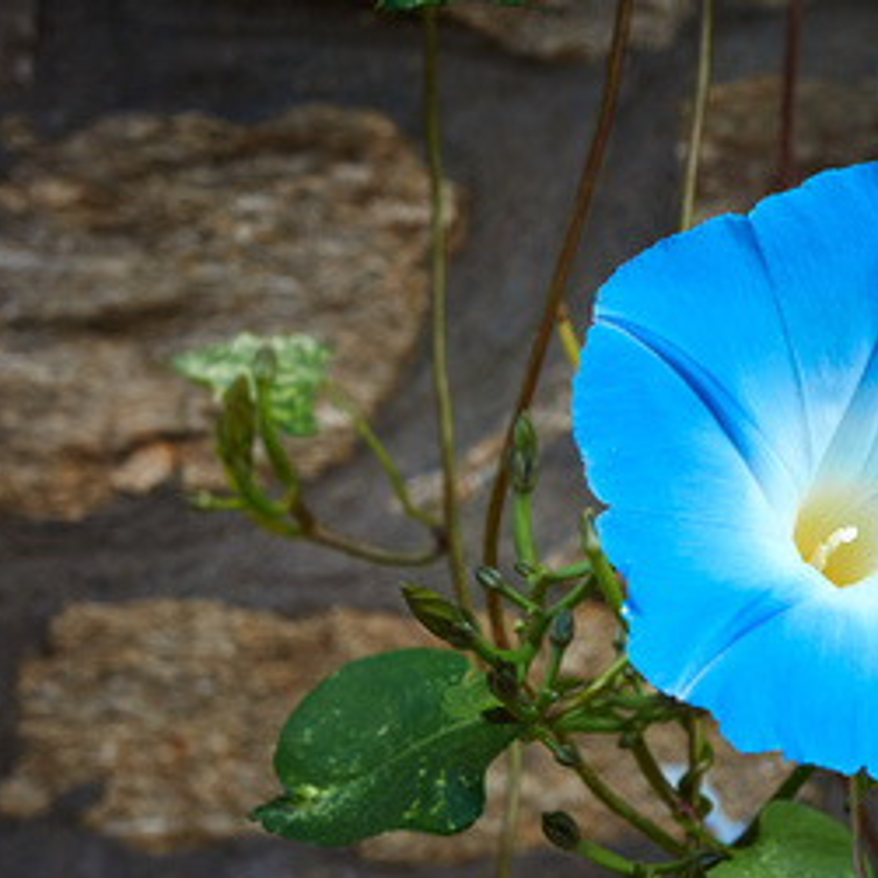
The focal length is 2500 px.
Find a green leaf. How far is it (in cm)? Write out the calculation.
Position in the image: (386, 750)
Endpoints: (253, 816), (491, 701)
Size in pixels = √((491 - 253)² + (816 - 701)²) = 264 px
Real size ≈ 3.7 cm
Distance = focal length · real size / size in pixels = 2500 · 3.7 / 264 = 35.0 cm
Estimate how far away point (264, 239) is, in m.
0.459
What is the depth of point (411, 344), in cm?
47.1
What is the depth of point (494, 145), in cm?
46.7
